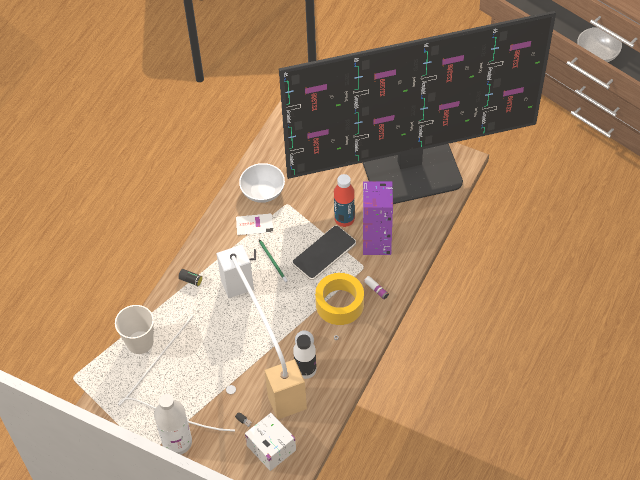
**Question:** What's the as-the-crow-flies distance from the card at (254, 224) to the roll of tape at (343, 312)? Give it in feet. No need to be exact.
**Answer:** 1 foot.

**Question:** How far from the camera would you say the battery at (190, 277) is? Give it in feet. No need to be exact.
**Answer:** 10 feet.

